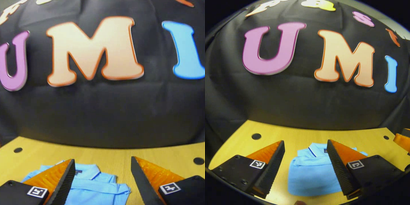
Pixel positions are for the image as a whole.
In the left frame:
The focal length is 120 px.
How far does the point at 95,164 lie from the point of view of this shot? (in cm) 37.8 cm
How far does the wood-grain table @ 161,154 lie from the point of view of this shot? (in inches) 15.5 in
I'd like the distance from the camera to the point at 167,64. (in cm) 37.0 cm
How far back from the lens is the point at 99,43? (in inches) 15.0 in
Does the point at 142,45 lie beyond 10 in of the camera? yes
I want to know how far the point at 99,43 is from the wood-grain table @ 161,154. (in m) 0.541 m
